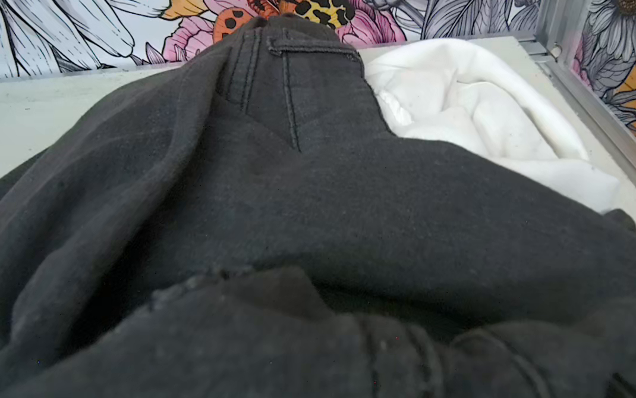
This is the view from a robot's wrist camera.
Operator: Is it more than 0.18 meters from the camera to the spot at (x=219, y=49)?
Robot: yes
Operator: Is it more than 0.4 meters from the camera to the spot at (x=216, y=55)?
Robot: no
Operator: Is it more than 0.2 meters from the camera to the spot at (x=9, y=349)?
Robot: no
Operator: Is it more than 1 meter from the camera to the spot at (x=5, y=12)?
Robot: no
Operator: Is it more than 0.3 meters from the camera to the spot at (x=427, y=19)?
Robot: yes
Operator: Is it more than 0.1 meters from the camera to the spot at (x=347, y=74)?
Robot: yes
